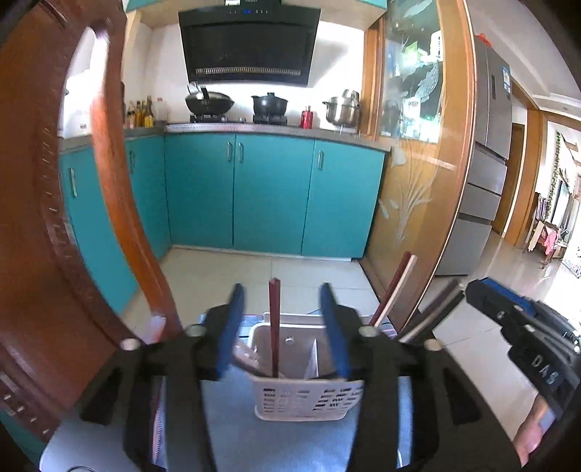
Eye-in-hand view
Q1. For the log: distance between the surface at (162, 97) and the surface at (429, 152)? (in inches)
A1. ~71.2 inches

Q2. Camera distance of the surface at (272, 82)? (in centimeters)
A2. ~132.9 centimeters

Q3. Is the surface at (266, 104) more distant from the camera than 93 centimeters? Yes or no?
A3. Yes

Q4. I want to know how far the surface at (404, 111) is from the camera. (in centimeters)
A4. ~92.7 centimeters

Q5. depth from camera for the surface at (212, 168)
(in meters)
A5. ~1.147 meters

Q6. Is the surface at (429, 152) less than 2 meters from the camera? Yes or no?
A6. Yes

